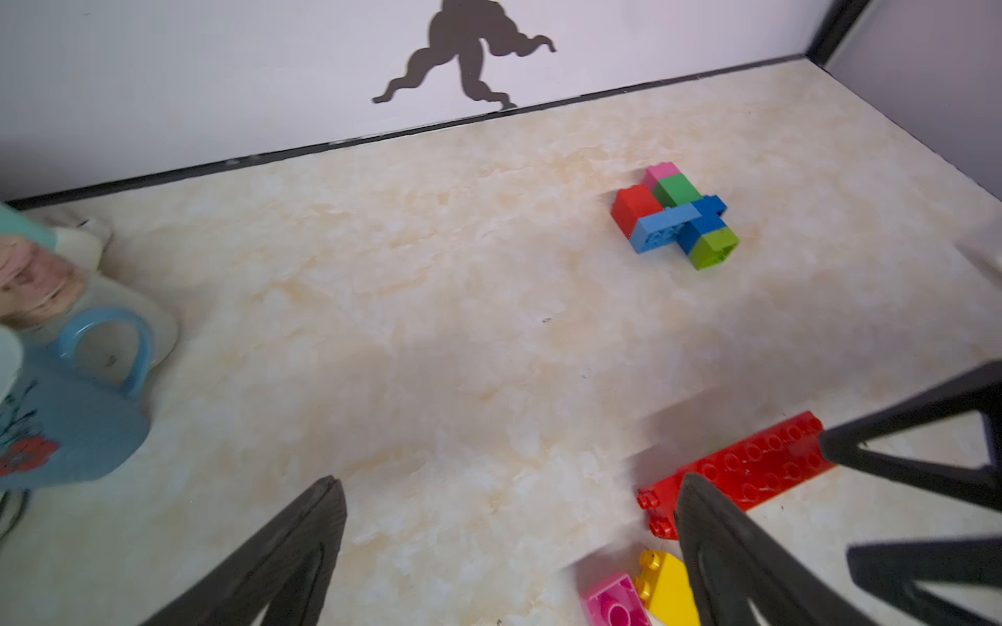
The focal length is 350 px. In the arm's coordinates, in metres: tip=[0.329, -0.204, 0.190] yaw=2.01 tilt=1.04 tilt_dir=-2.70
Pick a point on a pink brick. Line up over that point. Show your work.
Pink brick: at (663, 170)
Going straight down, the gripper lands at: (504, 525)
Offset right in the image ≈ 0.175 m
Offset up in the image ≈ 0.311 m
Image right, in the arm's axes = (cos(yaw), sin(yaw)) = (cos(2.01), sin(2.01)) = (-0.425, 0.905)
Image up, in the arm's axes = (-sin(yaw), cos(yaw)) = (-0.905, -0.425)
Move = offset right · image right + offset up · image up = 0.175 · (-0.425, 0.905) + 0.311 · (-0.905, -0.425) = (-0.356, 0.026) m
Goal = tip + move = (0.329, -0.204) + (-0.356, 0.026) = (-0.027, -0.178) m
Distance to move = √((-0.356)² + 0.026²) = 0.357 m
Lined up before the move (within 0.02 m)? 0.357 ≥ 0.02, so no
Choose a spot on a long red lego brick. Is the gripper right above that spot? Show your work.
Long red lego brick: at (767, 464)
Going straight down, the gripper lands at: (504, 525)
Offset right in the image ≈ 0.163 m
Offset up in the image ≈ 0.028 m
Image right, in the arm's axes = (cos(yaw), sin(yaw)) = (cos(2.01), sin(2.01)) = (-0.425, 0.905)
Image up, in the arm's axes = (-sin(yaw), cos(yaw)) = (-0.905, -0.425)
Move = offset right · image right + offset up · image up = 0.163 · (-0.425, 0.905) + 0.028 · (-0.905, -0.425) = (-0.095, 0.136) m
Goal = tip + move = (0.329, -0.204) + (-0.095, 0.136) = (0.234, -0.068) m
Distance to move = √((-0.095)² + 0.136²) = 0.166 m
Lined up (within 0.02 m)? 0.166 ≥ 0.02, so no
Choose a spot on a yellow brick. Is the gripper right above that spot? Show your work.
Yellow brick: at (663, 581)
Going straight down, the gripper lands at: (504, 525)
Offset right in the image ≈ 0.095 m
Offset up in the image ≈ -0.028 m
Image right, in the arm's axes = (cos(yaw), sin(yaw)) = (cos(2.01), sin(2.01)) = (-0.425, 0.905)
Image up, in the arm's axes = (-sin(yaw), cos(yaw)) = (-0.905, -0.425)
Move = offset right · image right + offset up · image up = 0.095 · (-0.425, 0.905) + (-0.028) · (-0.905, -0.425) = (-0.015, 0.098) m
Goal = tip + move = (0.329, -0.204) + (-0.015, 0.098) = (0.314, -0.106) m
Distance to move = √((-0.015)² + 0.098²) = 0.099 m
Lined up (within 0.02 m)? 0.099 ≥ 0.02, so no
